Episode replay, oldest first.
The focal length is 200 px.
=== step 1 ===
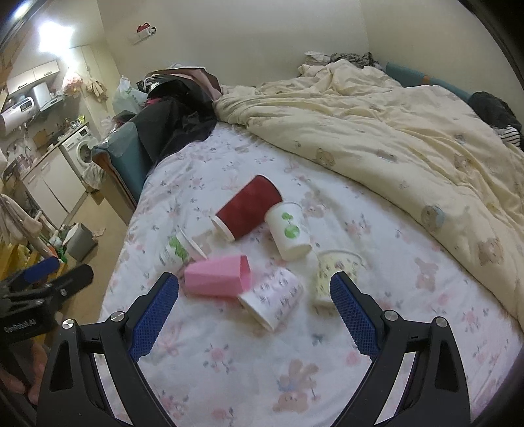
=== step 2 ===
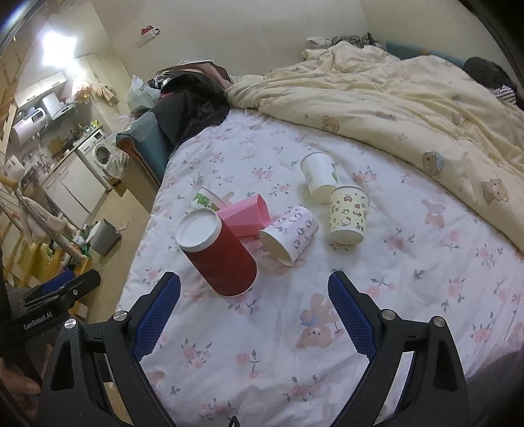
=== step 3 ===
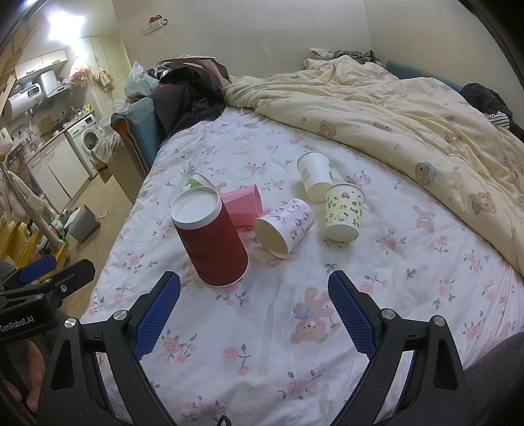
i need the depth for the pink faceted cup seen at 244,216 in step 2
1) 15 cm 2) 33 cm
2
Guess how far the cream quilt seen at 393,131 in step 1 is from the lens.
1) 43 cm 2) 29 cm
1
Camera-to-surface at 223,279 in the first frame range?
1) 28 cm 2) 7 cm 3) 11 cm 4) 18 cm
1
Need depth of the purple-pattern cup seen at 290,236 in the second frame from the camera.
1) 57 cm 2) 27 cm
2
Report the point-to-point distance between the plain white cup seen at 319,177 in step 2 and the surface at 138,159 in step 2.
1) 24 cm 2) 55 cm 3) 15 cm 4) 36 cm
2
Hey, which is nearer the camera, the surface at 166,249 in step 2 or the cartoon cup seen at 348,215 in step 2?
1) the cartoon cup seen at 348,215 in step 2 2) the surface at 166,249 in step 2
1
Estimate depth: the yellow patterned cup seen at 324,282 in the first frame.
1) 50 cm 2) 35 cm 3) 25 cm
3
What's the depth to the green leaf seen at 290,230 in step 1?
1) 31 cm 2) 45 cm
1
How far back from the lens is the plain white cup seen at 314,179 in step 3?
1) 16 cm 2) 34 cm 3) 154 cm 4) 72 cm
2
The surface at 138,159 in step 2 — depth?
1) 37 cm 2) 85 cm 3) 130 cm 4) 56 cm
4
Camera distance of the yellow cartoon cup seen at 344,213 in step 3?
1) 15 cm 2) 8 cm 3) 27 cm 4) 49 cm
3
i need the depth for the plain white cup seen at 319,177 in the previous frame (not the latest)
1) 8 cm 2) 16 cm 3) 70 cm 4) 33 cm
4
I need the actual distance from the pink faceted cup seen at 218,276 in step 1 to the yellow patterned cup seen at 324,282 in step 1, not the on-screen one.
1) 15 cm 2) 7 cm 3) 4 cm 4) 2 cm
1
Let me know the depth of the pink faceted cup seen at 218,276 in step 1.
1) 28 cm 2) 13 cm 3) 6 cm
1
